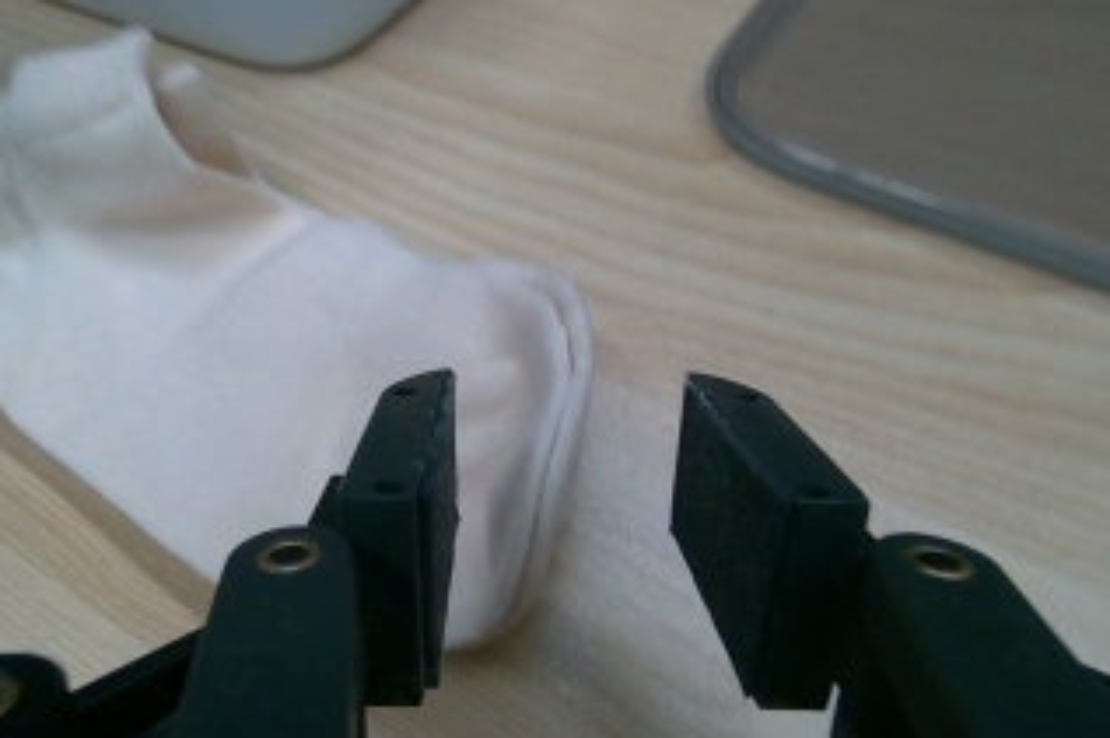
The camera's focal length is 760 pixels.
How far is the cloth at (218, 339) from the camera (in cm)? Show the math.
Actual size ~ 7.7 cm
Edges: (120, 508), (298, 203)
Size in the image = sqrt((298 - 120)**2 + (508 - 203)**2) = 353 px
Depth = focal length * actual size / size in the image = 760 * 7.7 / 353 = 16.6 cm
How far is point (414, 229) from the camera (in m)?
0.186
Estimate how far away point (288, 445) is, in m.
0.139
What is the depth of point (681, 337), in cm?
16.4
